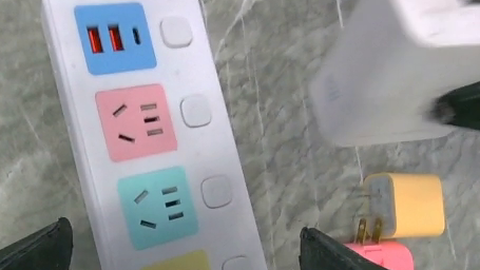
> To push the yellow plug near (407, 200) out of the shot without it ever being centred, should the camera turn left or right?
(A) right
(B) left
(B)
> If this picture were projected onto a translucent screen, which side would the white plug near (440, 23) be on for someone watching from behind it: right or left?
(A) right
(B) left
(B)
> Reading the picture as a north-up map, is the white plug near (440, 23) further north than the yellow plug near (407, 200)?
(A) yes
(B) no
(A)
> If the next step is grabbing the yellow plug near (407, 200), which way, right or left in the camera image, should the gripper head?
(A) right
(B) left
(A)
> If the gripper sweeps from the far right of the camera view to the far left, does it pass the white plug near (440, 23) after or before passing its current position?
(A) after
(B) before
(B)
